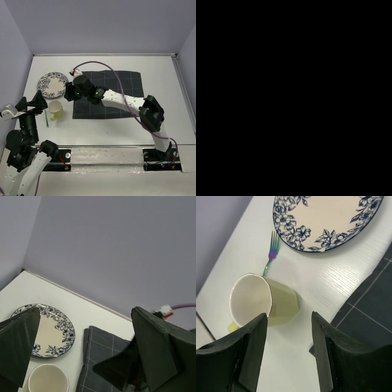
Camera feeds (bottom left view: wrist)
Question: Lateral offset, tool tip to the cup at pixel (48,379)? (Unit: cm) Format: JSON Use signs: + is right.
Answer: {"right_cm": -8.8}

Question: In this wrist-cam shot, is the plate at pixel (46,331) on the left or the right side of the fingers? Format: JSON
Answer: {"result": "left"}

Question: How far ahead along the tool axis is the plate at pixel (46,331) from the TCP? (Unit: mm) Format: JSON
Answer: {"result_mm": 164}

